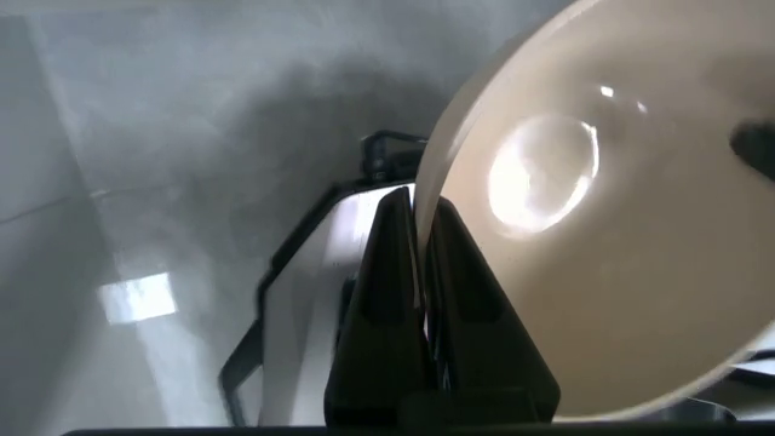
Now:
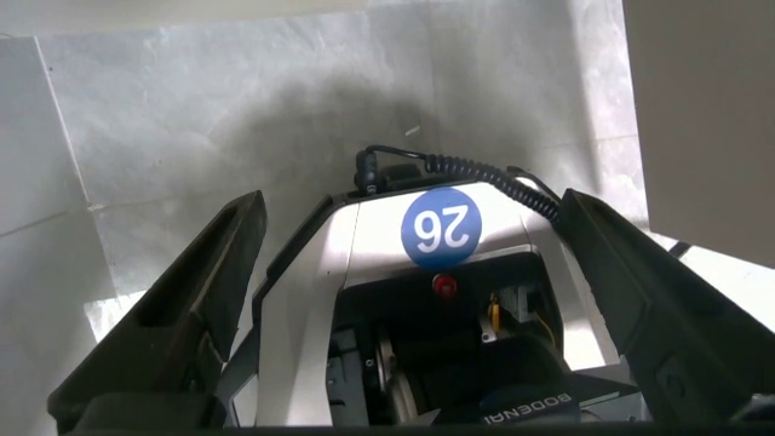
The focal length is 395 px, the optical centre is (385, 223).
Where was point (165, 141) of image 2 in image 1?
[167, 124]
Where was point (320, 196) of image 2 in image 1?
[325, 183]
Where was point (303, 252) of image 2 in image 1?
[308, 241]
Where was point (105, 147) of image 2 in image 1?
[107, 131]
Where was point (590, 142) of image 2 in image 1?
hidden
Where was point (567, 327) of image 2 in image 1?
hidden
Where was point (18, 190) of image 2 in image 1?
[18, 176]
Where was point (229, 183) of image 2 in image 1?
[233, 168]
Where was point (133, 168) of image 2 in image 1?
[136, 153]
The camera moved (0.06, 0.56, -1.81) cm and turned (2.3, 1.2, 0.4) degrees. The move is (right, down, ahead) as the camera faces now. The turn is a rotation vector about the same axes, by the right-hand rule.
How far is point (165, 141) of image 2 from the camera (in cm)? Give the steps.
In image 1: (167, 124)
Lens distortion: small
Corrected for the turn = (167, 124) rotated by (-2.3, -1.2, -0.4) degrees = (158, 141)
Parallax in x = 158 − 165 = -7 px, too small to triangulate
Estimated depth ≈ 59.2 cm
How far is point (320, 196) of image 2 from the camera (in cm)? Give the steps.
In image 1: (325, 183)
Lens distortion: small
Corrected for the turn = (325, 183) rotated by (-2.3, -1.2, -0.4) degrees = (316, 199)
Parallax in x = 316 − 320 = -4 px, too small to triangulate
Estimated depth ≈ 66.3 cm
